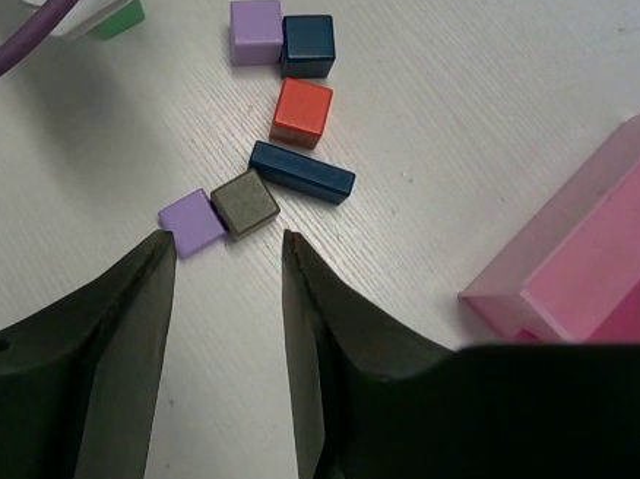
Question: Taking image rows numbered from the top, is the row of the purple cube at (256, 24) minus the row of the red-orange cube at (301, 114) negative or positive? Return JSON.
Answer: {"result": "negative"}

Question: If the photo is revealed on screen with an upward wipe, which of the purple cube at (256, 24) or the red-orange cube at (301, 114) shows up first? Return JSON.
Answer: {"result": "the red-orange cube"}

